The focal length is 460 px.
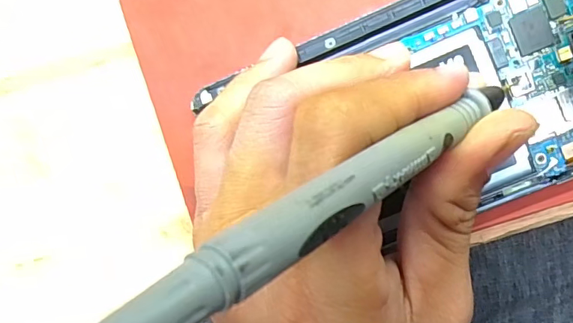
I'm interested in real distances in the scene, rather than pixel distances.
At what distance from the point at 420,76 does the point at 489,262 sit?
0.931ft

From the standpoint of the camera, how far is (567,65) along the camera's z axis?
0.147 m

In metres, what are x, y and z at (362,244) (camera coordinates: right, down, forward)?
(0.016, 0.017, 0.094)

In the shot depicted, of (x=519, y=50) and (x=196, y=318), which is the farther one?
(x=519, y=50)

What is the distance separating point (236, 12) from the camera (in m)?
0.175

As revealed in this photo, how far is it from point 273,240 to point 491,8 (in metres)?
0.127

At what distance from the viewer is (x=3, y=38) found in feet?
0.671

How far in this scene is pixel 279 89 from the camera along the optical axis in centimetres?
12.5

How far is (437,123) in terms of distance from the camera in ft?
0.342

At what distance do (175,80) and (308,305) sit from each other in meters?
0.111

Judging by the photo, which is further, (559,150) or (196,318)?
(559,150)

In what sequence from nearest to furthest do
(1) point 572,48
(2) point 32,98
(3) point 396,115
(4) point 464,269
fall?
(3) point 396,115 < (4) point 464,269 < (1) point 572,48 < (2) point 32,98

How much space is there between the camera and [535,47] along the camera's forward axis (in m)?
0.149

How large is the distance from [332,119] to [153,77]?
105 mm

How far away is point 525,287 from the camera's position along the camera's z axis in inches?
12.69

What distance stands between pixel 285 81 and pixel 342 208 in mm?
58

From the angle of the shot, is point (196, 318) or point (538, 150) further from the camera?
point (538, 150)

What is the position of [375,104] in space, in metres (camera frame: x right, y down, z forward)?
(0.019, -0.012, 0.098)

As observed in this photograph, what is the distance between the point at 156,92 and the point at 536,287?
294 millimetres

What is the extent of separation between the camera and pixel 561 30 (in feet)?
0.482

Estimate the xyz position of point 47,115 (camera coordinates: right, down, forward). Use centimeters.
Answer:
(-9.7, -1.8, 20.6)

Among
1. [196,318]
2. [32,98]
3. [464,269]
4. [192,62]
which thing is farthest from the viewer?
[32,98]

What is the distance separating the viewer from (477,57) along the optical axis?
0.493 feet
